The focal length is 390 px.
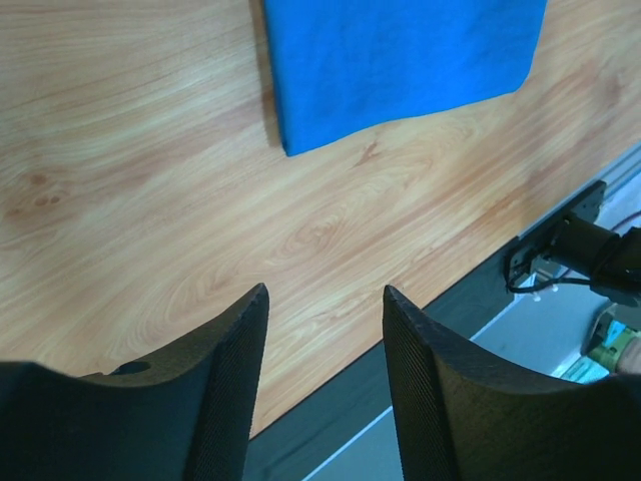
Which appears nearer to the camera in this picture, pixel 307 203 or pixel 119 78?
pixel 119 78

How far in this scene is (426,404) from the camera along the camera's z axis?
86 mm

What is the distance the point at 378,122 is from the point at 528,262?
345mm

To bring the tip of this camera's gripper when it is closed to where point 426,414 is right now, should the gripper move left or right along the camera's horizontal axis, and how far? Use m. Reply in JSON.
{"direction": "right", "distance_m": 0.023}

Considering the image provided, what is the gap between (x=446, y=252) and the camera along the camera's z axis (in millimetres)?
396

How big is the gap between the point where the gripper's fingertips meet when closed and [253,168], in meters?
0.116

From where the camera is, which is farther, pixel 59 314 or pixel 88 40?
pixel 59 314

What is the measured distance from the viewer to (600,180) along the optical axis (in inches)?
20.73

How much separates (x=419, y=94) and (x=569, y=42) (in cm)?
21.3

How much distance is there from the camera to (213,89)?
20.2 centimetres

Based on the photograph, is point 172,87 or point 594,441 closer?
point 594,441

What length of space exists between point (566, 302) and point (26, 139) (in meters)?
0.763

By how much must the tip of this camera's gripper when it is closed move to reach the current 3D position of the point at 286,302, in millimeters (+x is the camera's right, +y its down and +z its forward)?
(-30, 25, 152)

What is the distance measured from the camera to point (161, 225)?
0.720ft

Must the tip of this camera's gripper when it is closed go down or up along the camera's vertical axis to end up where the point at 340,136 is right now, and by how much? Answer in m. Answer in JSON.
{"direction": "up", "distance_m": 0.085}

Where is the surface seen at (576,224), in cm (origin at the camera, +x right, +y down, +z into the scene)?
(30.9, -2.3, 47.9)

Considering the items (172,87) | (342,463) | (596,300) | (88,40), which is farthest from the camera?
(596,300)

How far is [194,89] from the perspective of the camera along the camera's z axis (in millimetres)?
197

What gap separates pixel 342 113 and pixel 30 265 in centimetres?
18.2

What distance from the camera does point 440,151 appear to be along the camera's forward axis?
322 millimetres

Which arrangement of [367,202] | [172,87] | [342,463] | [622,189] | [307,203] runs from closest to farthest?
[172,87], [307,203], [367,202], [342,463], [622,189]

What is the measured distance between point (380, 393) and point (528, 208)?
0.898ft

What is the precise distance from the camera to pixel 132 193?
20.3 cm

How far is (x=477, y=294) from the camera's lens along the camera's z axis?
1.545ft

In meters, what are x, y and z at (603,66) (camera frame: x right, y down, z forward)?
(0.291, -0.186, 0.406)

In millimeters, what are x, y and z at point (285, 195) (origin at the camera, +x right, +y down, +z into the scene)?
(-27, -31, 257)

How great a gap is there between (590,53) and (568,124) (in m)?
0.070
